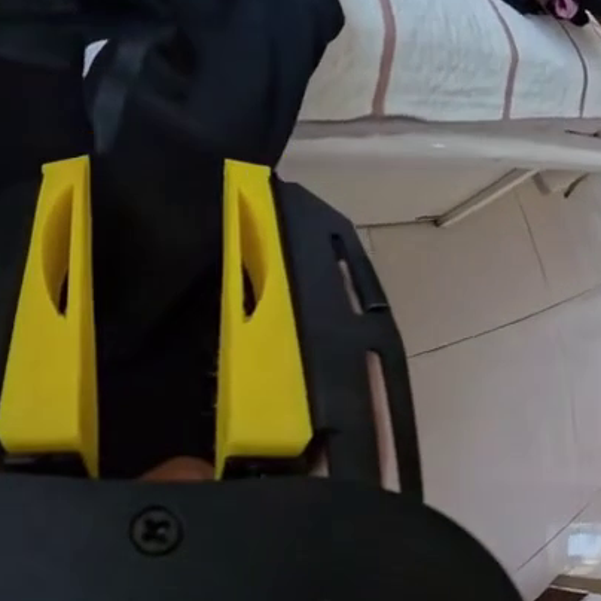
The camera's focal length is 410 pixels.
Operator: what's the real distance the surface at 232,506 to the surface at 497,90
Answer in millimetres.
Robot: Somewhere around 461 mm.
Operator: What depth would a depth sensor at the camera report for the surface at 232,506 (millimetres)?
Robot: Its depth is about 53 mm.
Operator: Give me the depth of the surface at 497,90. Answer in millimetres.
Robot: It's 386 mm away.
